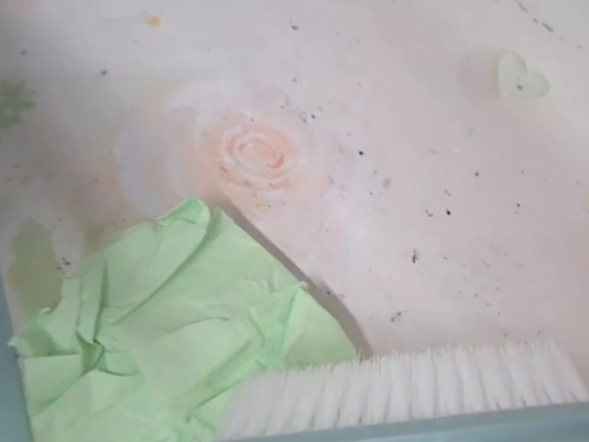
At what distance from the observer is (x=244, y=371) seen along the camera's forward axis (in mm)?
236

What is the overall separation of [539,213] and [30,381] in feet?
0.78

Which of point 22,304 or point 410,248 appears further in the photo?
point 410,248

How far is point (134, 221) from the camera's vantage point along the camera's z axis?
26.9 centimetres

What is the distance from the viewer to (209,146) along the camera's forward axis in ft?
0.95

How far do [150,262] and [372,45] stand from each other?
0.542ft

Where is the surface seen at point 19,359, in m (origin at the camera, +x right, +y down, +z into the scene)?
(-0.102, 0.051, 0.237)

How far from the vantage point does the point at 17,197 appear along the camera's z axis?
272 mm

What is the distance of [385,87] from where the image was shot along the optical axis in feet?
1.04

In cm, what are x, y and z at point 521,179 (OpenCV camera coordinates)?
(12.0, -2.0, 29.5)

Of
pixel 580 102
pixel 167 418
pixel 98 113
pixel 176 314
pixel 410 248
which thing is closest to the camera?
pixel 167 418

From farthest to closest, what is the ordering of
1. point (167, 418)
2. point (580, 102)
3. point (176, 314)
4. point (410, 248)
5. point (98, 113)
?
point (580, 102), point (98, 113), point (410, 248), point (176, 314), point (167, 418)

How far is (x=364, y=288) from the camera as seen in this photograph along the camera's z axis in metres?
0.26

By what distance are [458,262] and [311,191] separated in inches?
3.02

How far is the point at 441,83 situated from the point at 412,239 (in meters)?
0.10

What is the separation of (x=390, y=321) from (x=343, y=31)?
0.526 feet

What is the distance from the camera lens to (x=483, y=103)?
1.044 feet

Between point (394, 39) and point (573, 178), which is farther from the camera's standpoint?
point (394, 39)

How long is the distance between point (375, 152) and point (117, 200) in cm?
12.0

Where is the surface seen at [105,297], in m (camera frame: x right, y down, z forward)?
(-0.074, 0.031, 0.250)

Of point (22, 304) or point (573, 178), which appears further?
point (573, 178)

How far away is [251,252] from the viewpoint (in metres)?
0.26

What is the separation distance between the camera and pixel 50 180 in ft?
0.91
